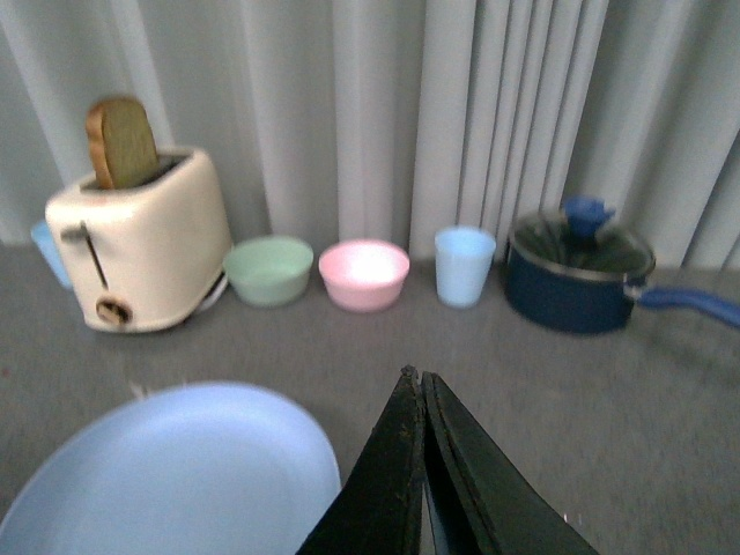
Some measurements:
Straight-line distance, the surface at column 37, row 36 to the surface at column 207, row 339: 0.421 metres.
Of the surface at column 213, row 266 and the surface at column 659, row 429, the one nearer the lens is the surface at column 659, row 429.
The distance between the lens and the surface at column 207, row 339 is 0.536 metres.
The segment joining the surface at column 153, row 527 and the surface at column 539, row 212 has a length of 0.587 metres.
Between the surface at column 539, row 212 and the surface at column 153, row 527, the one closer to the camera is the surface at column 153, row 527.
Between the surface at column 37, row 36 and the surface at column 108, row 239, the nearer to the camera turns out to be the surface at column 108, row 239.
